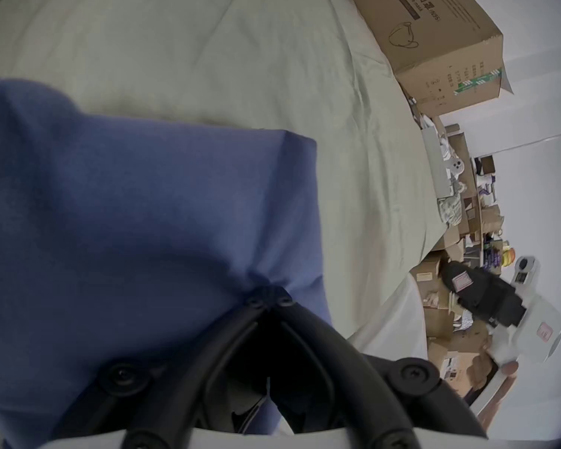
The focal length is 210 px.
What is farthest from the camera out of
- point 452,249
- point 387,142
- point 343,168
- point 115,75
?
point 452,249

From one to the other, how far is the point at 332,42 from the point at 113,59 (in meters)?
0.329

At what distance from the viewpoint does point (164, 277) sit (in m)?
0.088

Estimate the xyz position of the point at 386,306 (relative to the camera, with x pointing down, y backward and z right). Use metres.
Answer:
(0.144, -0.325, 0.183)

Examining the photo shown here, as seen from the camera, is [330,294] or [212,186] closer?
[212,186]

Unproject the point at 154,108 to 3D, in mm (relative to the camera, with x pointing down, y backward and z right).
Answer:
(-66, -96, -73)

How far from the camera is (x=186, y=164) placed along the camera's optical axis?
9.8 cm

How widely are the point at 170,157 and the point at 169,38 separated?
0.102m

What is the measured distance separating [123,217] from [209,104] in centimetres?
9.0

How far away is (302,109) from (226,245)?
14.5cm

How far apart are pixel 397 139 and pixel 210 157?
41.6cm

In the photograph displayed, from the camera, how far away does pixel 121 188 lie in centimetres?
7.7

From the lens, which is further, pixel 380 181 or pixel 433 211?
pixel 433 211

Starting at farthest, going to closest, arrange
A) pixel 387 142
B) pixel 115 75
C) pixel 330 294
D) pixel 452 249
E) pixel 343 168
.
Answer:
1. pixel 452 249
2. pixel 387 142
3. pixel 343 168
4. pixel 330 294
5. pixel 115 75

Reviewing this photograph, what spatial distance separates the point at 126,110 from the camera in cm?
8.5

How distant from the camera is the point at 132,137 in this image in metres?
0.079

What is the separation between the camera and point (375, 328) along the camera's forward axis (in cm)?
29.9

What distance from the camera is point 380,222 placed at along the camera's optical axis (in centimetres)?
26.3

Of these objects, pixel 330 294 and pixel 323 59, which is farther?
pixel 323 59

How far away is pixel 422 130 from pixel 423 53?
0.305 m

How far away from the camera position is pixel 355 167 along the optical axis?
0.753 feet

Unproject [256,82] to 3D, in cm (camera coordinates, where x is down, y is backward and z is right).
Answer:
(-11.4, -14.5, -1.9)

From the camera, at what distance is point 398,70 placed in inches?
21.85
